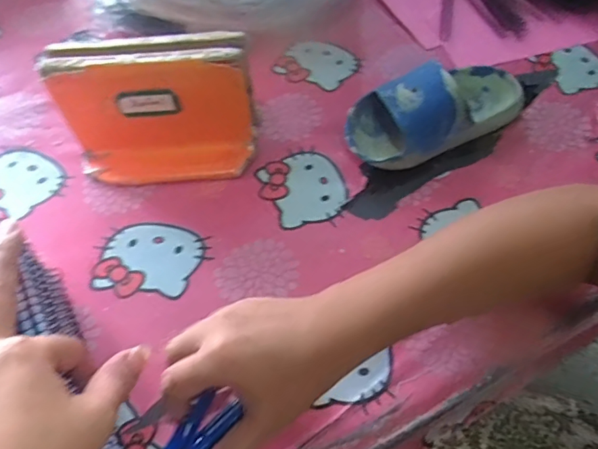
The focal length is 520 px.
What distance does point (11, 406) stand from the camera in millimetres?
216

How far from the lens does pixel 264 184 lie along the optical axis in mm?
469

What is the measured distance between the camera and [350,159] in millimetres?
475

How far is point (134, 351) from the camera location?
0.956 ft

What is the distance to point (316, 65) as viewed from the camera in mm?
554

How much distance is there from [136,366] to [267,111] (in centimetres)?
30.5

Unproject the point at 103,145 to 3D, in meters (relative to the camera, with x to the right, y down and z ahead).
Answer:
(-0.173, -0.069, 0.456)

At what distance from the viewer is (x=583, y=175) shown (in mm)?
464

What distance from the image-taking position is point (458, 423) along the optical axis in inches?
16.35

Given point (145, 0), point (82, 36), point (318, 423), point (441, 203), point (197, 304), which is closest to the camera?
point (318, 423)

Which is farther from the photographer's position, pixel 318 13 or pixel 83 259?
pixel 318 13

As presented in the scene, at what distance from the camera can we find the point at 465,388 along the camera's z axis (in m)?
0.36

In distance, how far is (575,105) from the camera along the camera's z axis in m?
0.50

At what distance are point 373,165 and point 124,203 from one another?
225 millimetres

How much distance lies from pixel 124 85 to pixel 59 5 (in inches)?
12.17

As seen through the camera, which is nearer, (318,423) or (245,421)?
(245,421)

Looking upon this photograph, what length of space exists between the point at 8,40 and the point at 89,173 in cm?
24.3

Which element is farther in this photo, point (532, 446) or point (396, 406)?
point (532, 446)

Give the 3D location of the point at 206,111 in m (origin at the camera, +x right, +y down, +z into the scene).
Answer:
(-0.078, -0.096, 0.438)

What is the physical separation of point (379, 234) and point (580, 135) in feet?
0.73

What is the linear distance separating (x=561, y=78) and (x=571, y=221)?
0.27m

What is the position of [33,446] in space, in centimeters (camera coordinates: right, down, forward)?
(-10.9, 9.1, 21.2)

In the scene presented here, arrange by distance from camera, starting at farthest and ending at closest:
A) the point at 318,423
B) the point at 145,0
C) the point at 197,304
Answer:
the point at 145,0
the point at 197,304
the point at 318,423
